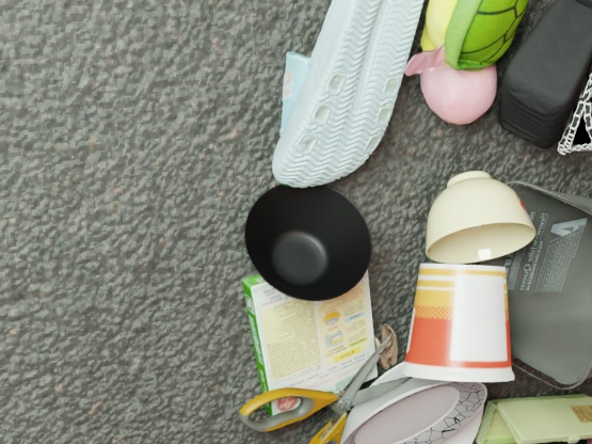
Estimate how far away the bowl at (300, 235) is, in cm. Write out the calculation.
Opposite edges: (245, 244), (371, 244)
Real span ≈ 12.3 cm
Span in the image = 371 - 245 = 126 px
Focal length ≈ 980 px
Distance from the camera = focal length × real span / span in the image = 980 × 12.3 / 126 = 95.7 cm
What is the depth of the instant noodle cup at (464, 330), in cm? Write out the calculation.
Opposite edges: (457, 264), (457, 382)
Real span ≈ 12.9 cm
Span in the image = 382 - 264 = 118 px
Distance from the camera = focal length × real span / span in the image = 980 × 12.9 / 118 = 107.1 cm
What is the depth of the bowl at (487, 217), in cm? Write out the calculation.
Opposite edges: (425, 229), (536, 229)
Real span ≈ 11.8 cm
Span in the image = 536 - 425 = 111 px
Distance from the camera = focal length × real span / span in the image = 980 × 11.8 / 111 = 104.2 cm
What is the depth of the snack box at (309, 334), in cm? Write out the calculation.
Opposite edges: (251, 334), (374, 334)
Real span ≈ 13.0 cm
Span in the image = 374 - 251 = 123 px
Distance from the camera = focal length × real span / span in the image = 980 × 13.0 / 123 = 103.6 cm
